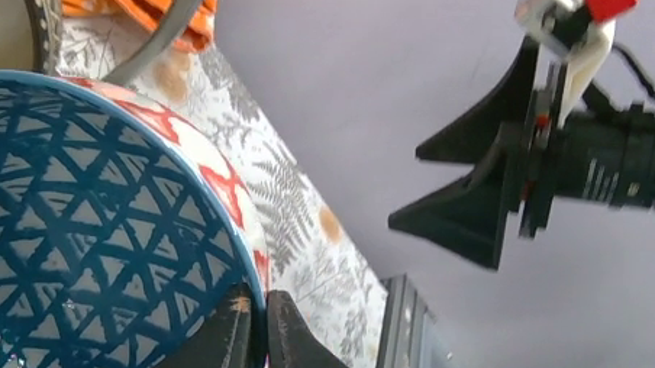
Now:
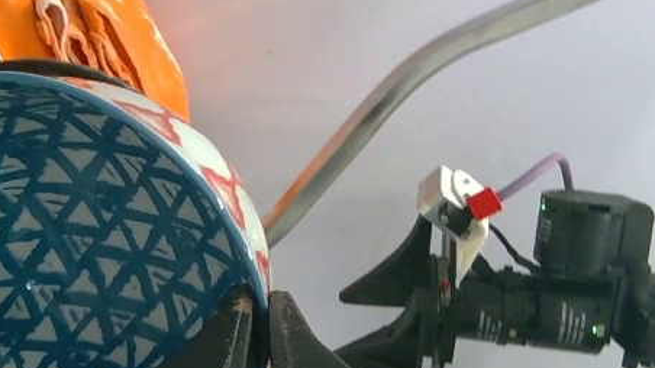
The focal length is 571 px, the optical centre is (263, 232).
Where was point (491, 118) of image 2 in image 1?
out of view
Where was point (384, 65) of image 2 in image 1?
out of view
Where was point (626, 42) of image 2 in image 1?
out of view
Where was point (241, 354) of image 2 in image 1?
on the gripper
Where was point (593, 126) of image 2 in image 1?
out of view
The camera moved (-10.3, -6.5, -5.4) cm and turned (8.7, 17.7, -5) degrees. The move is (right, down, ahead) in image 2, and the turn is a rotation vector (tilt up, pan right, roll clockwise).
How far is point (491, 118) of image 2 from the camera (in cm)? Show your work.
In image 1: out of view, so can't triangulate
Estimated depth ≈ 60.7 cm
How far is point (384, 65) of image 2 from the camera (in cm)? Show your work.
In image 1: out of view, so can't triangulate
Estimated depth ≈ 59.4 cm
